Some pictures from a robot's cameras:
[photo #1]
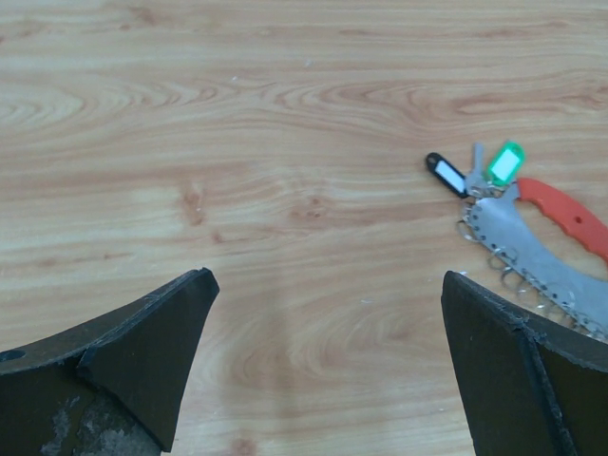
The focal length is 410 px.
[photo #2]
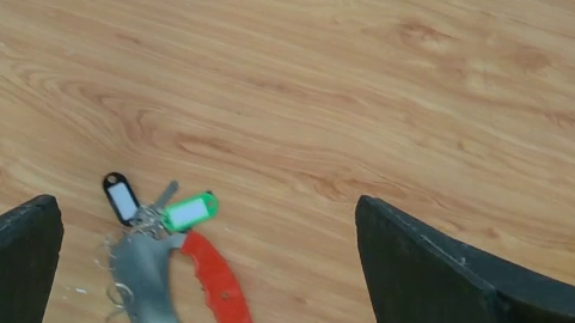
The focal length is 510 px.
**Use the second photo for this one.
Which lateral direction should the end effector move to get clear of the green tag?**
right

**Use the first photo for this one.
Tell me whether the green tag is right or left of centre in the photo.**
right

